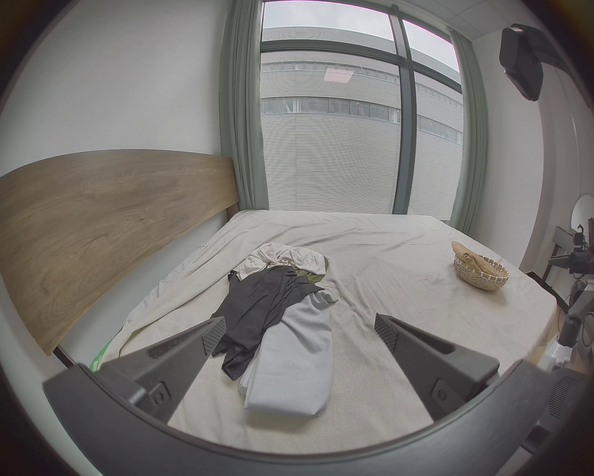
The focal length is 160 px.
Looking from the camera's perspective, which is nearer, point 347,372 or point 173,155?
point 347,372

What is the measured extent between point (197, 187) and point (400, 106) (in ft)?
6.265

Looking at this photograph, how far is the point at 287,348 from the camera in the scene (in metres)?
0.299

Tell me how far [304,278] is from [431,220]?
1464mm

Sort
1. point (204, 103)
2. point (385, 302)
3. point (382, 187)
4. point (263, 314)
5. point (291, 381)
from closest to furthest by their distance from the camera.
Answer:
point (291, 381), point (263, 314), point (385, 302), point (204, 103), point (382, 187)

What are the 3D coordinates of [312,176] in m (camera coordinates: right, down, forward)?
(0.154, -0.573, 1.430)

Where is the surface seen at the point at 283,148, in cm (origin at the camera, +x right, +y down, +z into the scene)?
(-11.6, -81.5, 133.8)

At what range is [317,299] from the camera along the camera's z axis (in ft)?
1.442

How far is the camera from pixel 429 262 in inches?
24.01

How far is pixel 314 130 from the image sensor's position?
1274 millimetres

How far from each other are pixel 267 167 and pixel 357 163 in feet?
2.776

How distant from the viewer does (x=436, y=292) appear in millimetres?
440

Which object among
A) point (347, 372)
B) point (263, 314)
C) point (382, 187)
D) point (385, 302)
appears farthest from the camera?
point (382, 187)

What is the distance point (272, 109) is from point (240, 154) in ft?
1.736

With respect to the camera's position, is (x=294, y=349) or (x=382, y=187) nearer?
(x=294, y=349)

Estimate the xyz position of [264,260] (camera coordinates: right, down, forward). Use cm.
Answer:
(-11.7, 7.9, 57.5)

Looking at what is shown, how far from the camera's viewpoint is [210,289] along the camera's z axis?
48.0 cm

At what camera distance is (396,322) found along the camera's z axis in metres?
0.073

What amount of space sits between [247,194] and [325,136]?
872 millimetres

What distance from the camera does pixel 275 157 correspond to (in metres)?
1.367

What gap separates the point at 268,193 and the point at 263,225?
0.570m

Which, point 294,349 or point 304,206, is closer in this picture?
point 294,349

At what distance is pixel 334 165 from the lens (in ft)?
4.564
